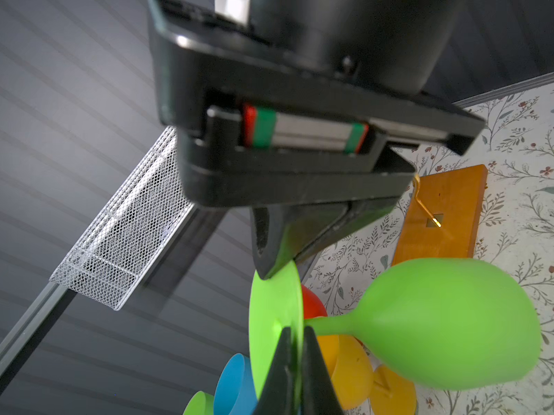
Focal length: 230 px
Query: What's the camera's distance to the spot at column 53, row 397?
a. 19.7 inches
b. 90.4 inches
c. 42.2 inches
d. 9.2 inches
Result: a
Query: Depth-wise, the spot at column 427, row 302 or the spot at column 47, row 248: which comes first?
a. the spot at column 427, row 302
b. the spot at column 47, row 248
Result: a
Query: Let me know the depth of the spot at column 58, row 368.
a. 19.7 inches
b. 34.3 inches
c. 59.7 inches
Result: a
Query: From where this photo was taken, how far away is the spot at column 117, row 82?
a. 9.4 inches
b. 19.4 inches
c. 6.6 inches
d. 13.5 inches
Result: b
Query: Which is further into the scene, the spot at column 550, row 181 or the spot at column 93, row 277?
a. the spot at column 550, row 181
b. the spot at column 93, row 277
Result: b
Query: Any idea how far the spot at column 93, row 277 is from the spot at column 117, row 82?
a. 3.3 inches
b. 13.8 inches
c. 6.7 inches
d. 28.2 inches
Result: b
